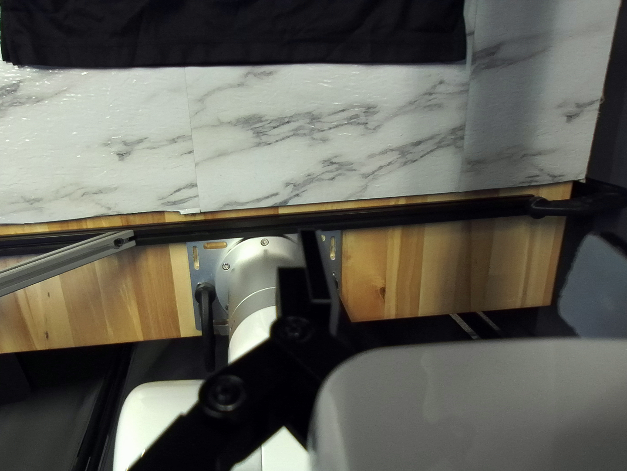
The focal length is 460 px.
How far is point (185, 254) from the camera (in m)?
0.557
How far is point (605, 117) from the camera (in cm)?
54.1
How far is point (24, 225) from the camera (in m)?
0.526
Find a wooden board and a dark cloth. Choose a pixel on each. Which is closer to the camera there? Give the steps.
Wooden board: at (469, 265), depth: about 58.5 cm
Dark cloth: at (59, 33), depth: about 45.6 cm
Compare the depths: 45.6 < 58.5
Answer: dark cloth
